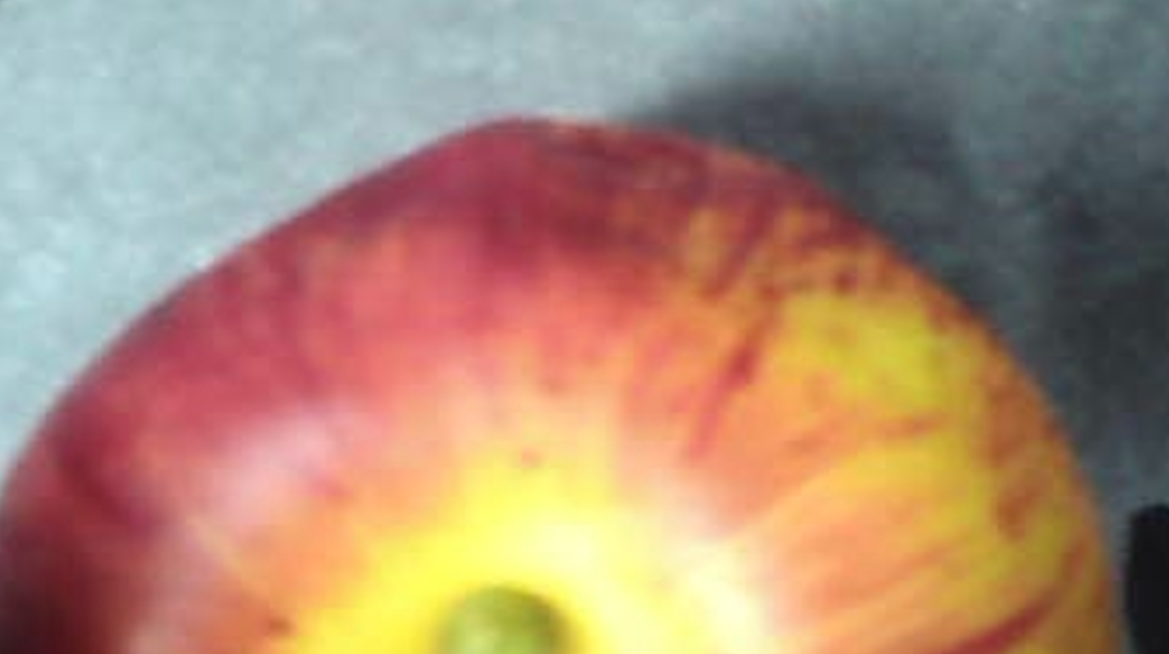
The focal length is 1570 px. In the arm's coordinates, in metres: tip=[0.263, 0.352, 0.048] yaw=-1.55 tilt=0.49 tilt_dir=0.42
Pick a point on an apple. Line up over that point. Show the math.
Apple: pixel (551, 599)
Going straight down, the gripper lands at: (617, 562)
Gap right in the picture ≈ 0.005 m (measured in the arm's xy plane; from this camera angle, the point appears left of the landing spot)
Gap up in the picture ≈ 0.005 m (measured in the arm's xy plane; from this camera angle, the point appears below the landing spot)
Picture right, in the arm's axes = (cos(yaw), sin(yaw)) = (cos(-1.55), sin(-1.55)) = (0.021, -1.000)
Picture up, in the arm's axes = (-sin(yaw), cos(yaw)) = (1.000, 0.021)
Move = gap right · picture right + gap up · picture up = 0.005 · (0.021, -1.000) + 0.005 · (1.000, 0.021) = (0.005, -0.005) m
New position = tip + move = (0.263, 0.352) + (0.005, -0.005) = (0.268, 0.347) m
Length of the move = √(0.005² + (-0.005)²) = 0.007 m
Lined up already (within 0.02 m)? 0.007 < 0.02, so yes
